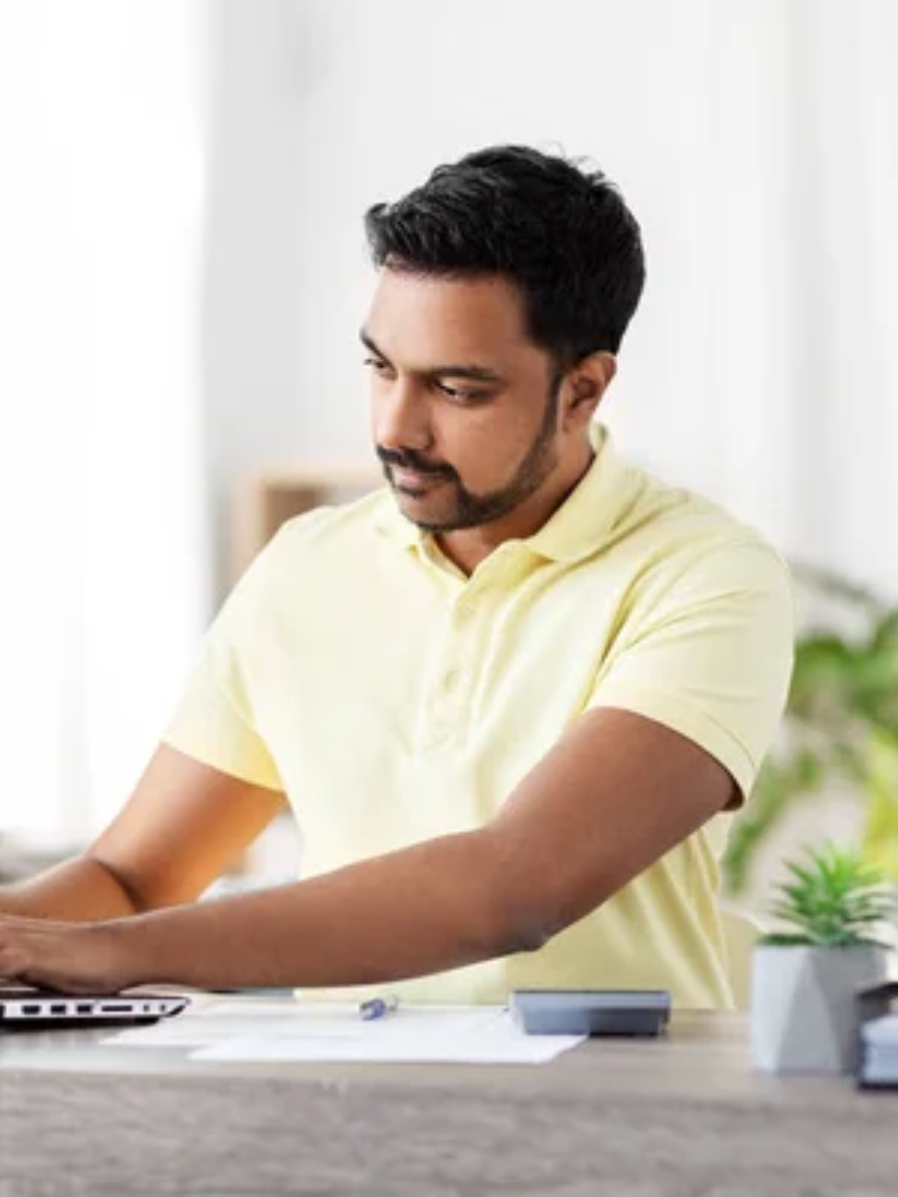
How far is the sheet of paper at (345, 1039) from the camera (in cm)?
186.6
